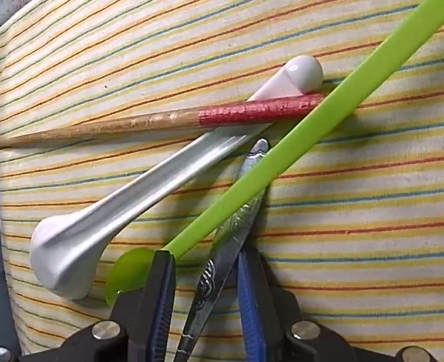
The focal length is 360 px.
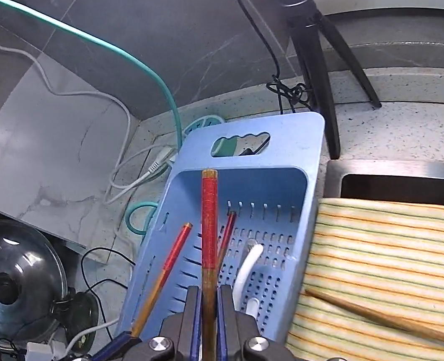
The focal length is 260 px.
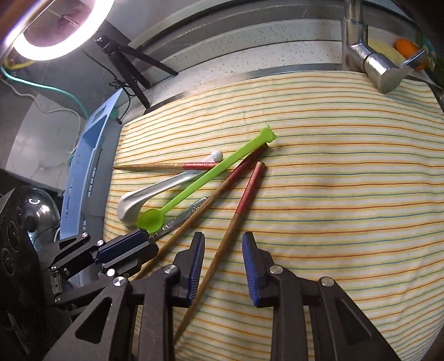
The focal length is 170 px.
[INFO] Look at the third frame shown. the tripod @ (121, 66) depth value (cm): 22.0
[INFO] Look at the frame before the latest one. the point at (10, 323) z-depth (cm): 35.8
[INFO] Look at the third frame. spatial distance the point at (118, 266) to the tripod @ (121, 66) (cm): 34.4
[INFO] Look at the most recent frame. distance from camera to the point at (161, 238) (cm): 17.0
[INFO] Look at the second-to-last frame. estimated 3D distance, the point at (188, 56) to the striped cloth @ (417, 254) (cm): 36.3
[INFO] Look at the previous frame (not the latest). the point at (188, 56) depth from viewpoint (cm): 34.6
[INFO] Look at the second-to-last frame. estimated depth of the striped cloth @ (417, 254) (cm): 15.8
